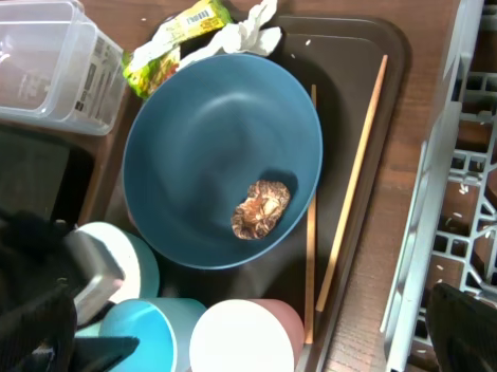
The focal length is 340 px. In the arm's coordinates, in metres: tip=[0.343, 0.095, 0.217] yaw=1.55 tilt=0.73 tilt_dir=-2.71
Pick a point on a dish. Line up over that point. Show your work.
Dish: at (204, 149)
Spot straight below the gripper: (347, 280)
Error right in the picture ~ -0.144 m
Error up in the picture ~ 0.135 m
Picture right, in the arm's axes = (cos(yaw), sin(yaw)) = (cos(1.55), sin(1.55)) = (0.021, 1.000)
Picture up, in the arm's axes = (-sin(yaw), cos(yaw)) = (-1.000, 0.021)
Move = error right * picture right + error up * picture up = -0.144 * (0.021, 1.000) + 0.135 * (-1.000, 0.021) = (-0.138, -0.141) m
Target = tip + move = (0.343, 0.095) + (-0.138, -0.141) = (0.205, -0.046) m
Length of the move = sqrt((-0.138)**2 + (-0.141)**2) = 0.197 m
Lined up already (within 0.02 m)? 0.197 >= 0.02, so no
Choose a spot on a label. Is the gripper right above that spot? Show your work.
Label: at (88, 89)
Spot straight below the gripper: (347, 280)
Error right in the picture ~ -0.264 m
Error up in the picture ~ 0.203 m
Picture right, in the arm's axes = (cos(yaw), sin(yaw)) = (cos(1.55), sin(1.55)) = (0.021, 1.000)
Picture up, in the arm's axes = (-sin(yaw), cos(yaw)) = (-1.000, 0.021)
Move = error right * picture right + error up * picture up = -0.264 * (0.021, 1.000) + 0.203 * (-1.000, 0.021) = (-0.209, -0.260) m
Target = tip + move = (0.343, 0.095) + (-0.209, -0.260) = (0.134, -0.165) m
Length of the move = sqrt((-0.209)**2 + (-0.260)**2) = 0.334 m
Lined up (within 0.02 m)? 0.334 >= 0.02, so no
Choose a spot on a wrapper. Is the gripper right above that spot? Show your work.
Wrapper: at (166, 43)
Spot straight below the gripper: (347, 280)
Error right in the picture ~ -0.171 m
Error up in the picture ~ 0.243 m
Picture right, in the arm's axes = (cos(yaw), sin(yaw)) = (cos(1.55), sin(1.55)) = (0.021, 1.000)
Picture up, in the arm's axes = (-sin(yaw), cos(yaw)) = (-1.000, 0.021)
Move = error right * picture right + error up * picture up = -0.171 * (0.021, 1.000) + 0.243 * (-1.000, 0.021) = (-0.247, -0.166) m
Target = tip + move = (0.343, 0.095) + (-0.247, -0.166) = (0.096, -0.071) m
Length of the move = sqrt((-0.247)**2 + (-0.166)**2) = 0.298 m
Lined up (within 0.02 m)? 0.298 >= 0.02, so no
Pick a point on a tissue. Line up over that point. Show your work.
Tissue: at (251, 33)
Spot straight below the gripper: (347, 280)
Error right in the picture ~ -0.075 m
Error up in the picture ~ 0.234 m
Picture right, in the arm's axes = (cos(yaw), sin(yaw)) = (cos(1.55), sin(1.55)) = (0.021, 1.000)
Picture up, in the arm's axes = (-sin(yaw), cos(yaw)) = (-1.000, 0.021)
Move = error right * picture right + error up * picture up = -0.075 * (0.021, 1.000) + 0.234 * (-1.000, 0.021) = (-0.236, -0.070) m
Target = tip + move = (0.343, 0.095) + (-0.236, -0.070) = (0.107, 0.025) m
Length of the move = sqrt((-0.236)**2 + (-0.070)**2) = 0.246 m
Lined up already (within 0.02 m)? 0.246 >= 0.02, so no
